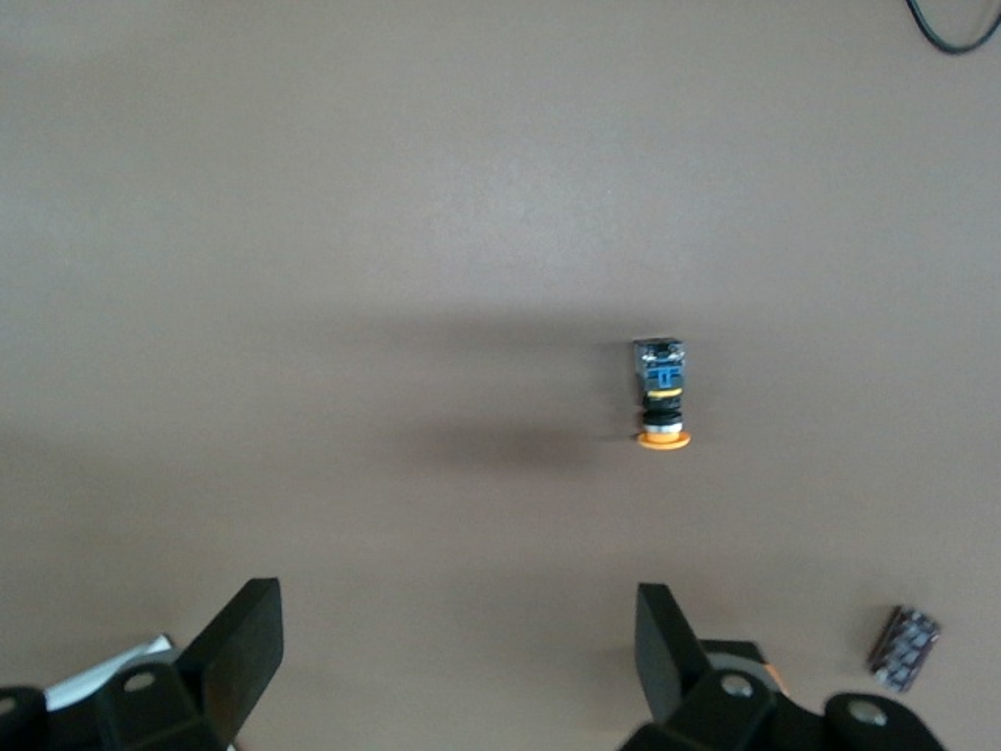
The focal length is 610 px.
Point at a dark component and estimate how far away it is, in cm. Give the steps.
Pixel: (909, 637)
Edge pixels: (882, 684), (922, 612)
Span in pixels = √((922 - 882)² + (684 - 612)²) = 82 px
True span ≈ 6.7 cm
Depth = focal length × true span / span in pixels = 610 × 6.7 / 82 = 49.8 cm
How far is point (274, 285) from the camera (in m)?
0.477
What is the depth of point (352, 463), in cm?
50.1
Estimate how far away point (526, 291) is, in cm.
46.7
